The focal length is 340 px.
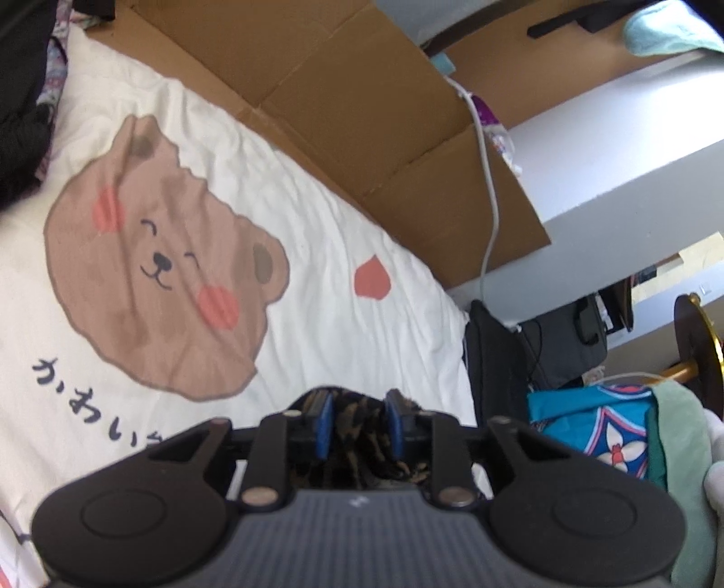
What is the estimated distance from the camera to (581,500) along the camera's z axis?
1.94 inches

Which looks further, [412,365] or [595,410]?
[595,410]

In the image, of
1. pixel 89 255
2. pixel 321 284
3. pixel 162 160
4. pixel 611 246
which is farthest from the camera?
pixel 611 246

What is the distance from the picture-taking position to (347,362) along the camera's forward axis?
309mm

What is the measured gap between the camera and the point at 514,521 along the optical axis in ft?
0.159

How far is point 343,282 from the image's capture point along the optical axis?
1.128 ft

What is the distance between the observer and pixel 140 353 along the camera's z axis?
0.167 meters

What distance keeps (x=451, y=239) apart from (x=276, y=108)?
318mm

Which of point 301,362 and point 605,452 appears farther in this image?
point 605,452

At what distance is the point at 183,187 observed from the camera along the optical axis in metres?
0.226

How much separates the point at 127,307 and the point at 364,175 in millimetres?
367

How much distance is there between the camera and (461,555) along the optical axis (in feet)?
0.140

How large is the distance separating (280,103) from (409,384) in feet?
1.231

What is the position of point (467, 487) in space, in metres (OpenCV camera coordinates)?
(0.023, 0.035, 0.062)

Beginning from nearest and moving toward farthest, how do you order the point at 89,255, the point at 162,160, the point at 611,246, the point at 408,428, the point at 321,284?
the point at 408,428
the point at 89,255
the point at 162,160
the point at 321,284
the point at 611,246

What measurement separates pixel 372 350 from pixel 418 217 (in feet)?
0.766

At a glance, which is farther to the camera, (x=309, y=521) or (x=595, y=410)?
(x=595, y=410)

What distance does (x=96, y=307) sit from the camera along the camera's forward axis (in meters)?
0.151

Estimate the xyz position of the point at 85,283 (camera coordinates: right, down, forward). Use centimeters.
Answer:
(-16.0, -2.1, 14.9)

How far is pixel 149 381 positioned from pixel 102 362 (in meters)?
0.031

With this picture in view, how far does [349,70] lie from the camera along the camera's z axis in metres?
0.322

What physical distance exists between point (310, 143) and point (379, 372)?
0.314m

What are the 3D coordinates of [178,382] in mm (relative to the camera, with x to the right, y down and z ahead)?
(-109, 38, 181)
